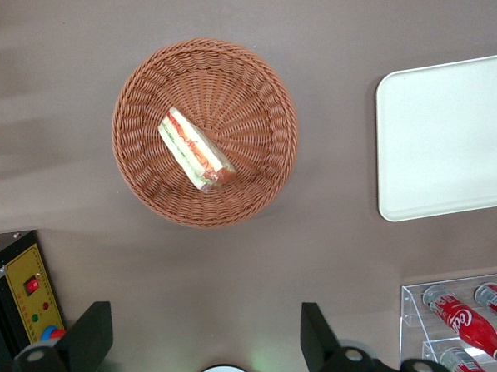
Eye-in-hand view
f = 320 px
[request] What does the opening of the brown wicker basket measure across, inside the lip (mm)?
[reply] 273
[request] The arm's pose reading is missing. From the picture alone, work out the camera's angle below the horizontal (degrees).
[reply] 76
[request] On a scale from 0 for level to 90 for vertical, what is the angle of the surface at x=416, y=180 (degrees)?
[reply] 0
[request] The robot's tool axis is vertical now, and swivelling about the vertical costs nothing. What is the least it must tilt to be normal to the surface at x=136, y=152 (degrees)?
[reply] 58
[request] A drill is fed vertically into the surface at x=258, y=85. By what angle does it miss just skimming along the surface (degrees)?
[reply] 29
